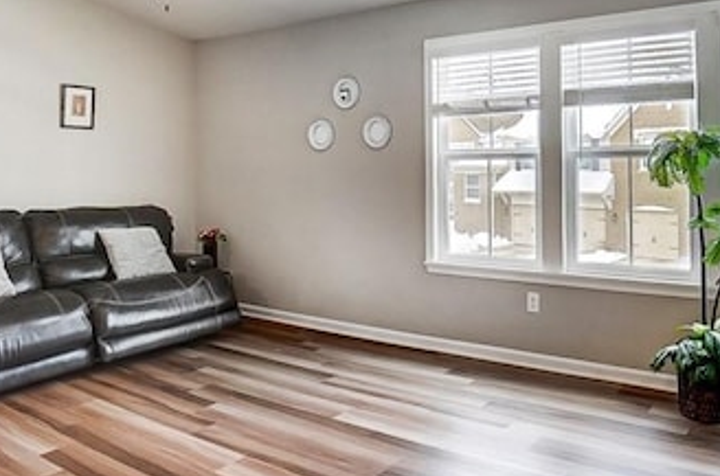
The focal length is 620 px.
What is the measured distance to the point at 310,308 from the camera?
5400 mm

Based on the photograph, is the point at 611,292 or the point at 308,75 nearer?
the point at 611,292

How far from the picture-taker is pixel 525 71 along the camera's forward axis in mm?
4037

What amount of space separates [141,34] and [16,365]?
3.09m

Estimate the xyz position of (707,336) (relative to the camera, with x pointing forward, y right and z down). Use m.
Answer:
(3.04, 1.75, 0.49)

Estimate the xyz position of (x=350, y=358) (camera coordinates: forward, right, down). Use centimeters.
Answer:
(450, -4, 82)

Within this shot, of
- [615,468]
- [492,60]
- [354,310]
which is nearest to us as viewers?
[615,468]

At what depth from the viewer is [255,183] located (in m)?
5.74

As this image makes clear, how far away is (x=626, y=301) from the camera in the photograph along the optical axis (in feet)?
12.0

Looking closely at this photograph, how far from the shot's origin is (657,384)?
3.60 m

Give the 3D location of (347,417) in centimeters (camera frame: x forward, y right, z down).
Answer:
(347, -4, 93)

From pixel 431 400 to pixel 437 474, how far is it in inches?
33.8

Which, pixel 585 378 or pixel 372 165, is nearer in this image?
pixel 585 378

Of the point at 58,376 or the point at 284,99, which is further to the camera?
the point at 284,99

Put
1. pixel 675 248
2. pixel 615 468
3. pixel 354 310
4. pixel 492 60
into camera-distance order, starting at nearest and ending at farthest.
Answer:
pixel 615 468, pixel 675 248, pixel 492 60, pixel 354 310

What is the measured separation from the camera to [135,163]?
19.1 ft

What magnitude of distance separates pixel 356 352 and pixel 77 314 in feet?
6.07

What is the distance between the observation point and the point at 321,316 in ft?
17.5

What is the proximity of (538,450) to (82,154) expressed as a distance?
4.36m

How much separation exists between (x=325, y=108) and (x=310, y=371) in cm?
211

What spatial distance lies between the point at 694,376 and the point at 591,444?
654 mm

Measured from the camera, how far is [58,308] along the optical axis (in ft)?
13.9

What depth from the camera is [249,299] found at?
232 inches
